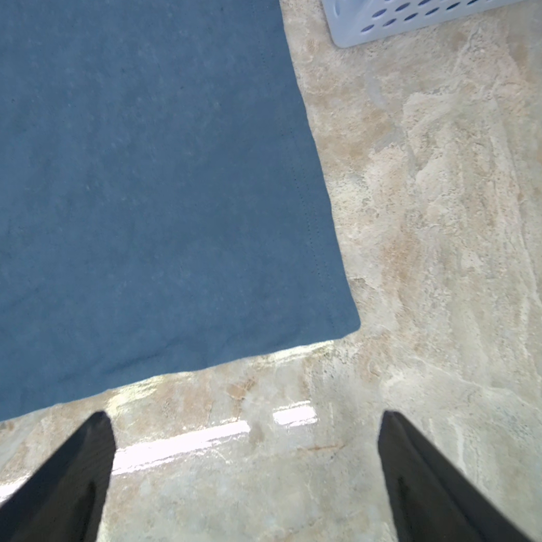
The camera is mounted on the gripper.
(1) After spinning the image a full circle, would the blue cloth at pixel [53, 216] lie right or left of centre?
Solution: left
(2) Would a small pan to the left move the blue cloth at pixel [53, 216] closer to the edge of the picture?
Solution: no
